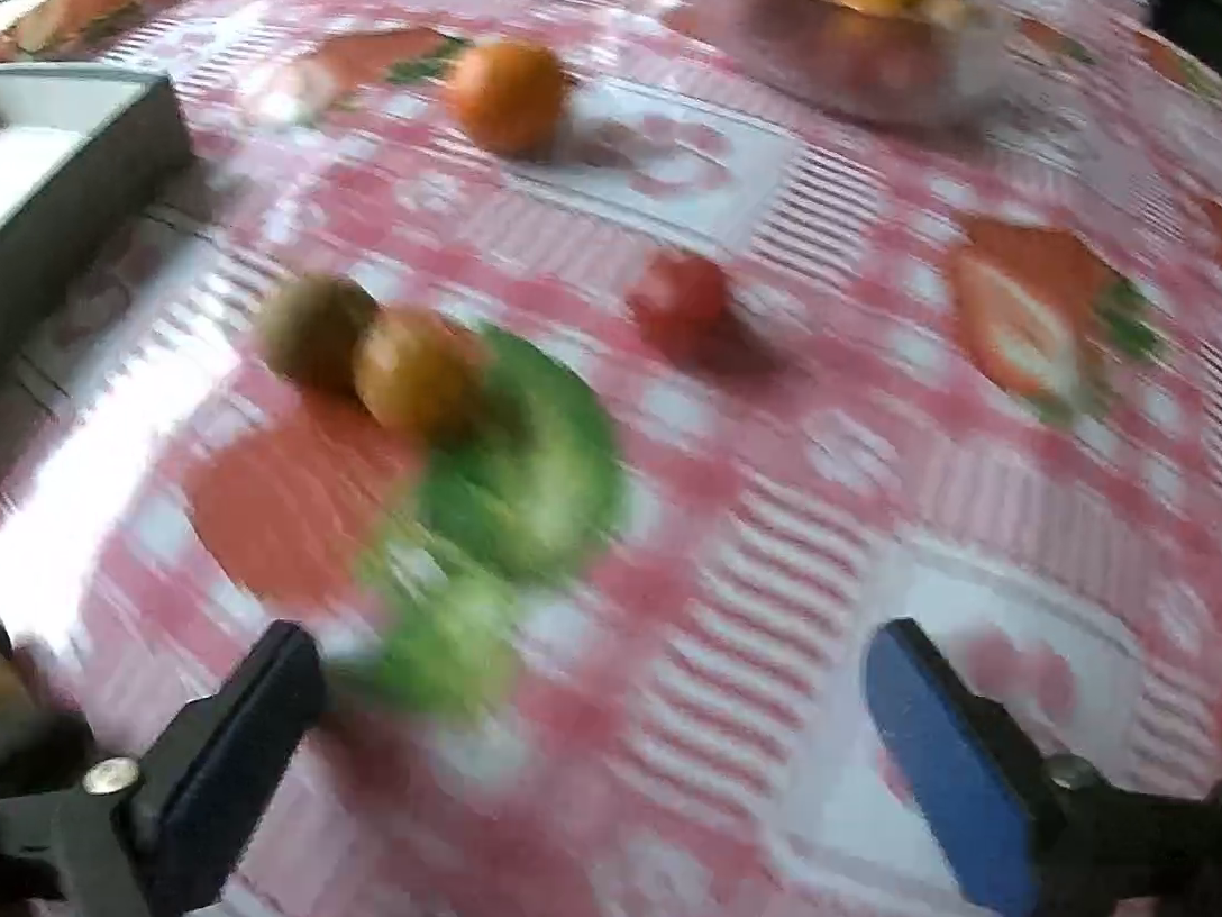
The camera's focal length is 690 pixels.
Going left to right through the image, is the red tomato at (678, 300) the first of the brown fruit at (311, 326) and the red tomato at (678, 300) you would count?
=> no
Panning which way, left or right, would carry the brown fruit at (311, 326) out of view before it ever reaches the centre?
=> right
